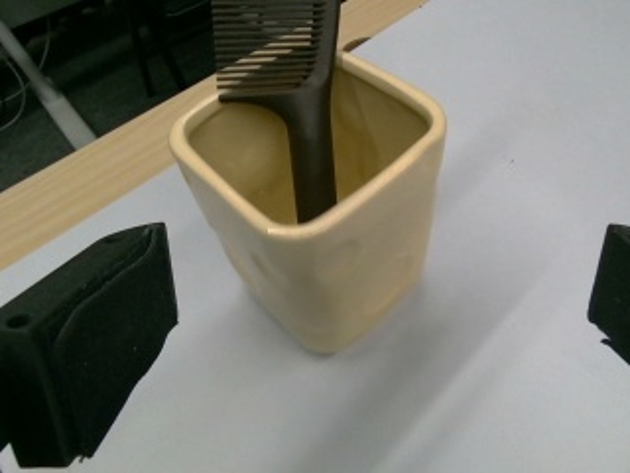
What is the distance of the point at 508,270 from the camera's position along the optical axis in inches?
9.03

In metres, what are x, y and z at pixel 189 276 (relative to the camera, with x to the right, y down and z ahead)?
(-0.072, 0.023, 0.256)

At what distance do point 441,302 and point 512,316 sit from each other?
0.037 m

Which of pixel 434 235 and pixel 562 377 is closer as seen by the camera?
pixel 562 377

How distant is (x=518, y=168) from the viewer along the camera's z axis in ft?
0.882

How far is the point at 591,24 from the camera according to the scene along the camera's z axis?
0.348m

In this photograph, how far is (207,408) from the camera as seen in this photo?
0.210m

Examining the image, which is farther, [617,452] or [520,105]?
[520,105]

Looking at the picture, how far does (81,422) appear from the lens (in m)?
0.067

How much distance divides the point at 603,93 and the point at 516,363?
228 mm

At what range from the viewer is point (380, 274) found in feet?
0.578

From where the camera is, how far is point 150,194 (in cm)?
29.8

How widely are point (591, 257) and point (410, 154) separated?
0.515 feet

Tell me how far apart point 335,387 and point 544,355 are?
104mm

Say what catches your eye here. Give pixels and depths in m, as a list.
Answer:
- cup (315, 245): 0.131 m

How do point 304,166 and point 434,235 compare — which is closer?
point 304,166

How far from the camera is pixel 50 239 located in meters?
0.314

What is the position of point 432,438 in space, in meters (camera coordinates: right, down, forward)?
(0.053, 0.091, 0.188)
